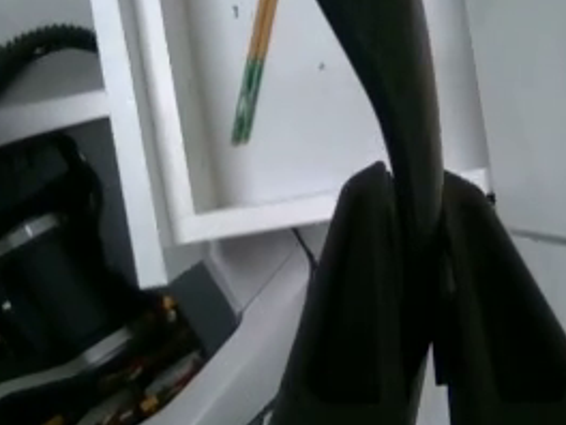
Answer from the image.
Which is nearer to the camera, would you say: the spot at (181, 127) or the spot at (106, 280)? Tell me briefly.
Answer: The spot at (181, 127) is the nearer one.
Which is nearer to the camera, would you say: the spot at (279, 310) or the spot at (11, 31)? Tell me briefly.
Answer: The spot at (279, 310) is the nearer one.
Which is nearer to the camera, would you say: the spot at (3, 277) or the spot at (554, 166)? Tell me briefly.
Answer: The spot at (554, 166) is the nearer one.
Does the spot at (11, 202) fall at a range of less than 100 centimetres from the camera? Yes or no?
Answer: Yes
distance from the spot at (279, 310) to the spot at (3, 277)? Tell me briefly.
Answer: Straight line: 30.6 centimetres.
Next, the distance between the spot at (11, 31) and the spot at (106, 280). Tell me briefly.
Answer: They're about 40.1 centimetres apart.
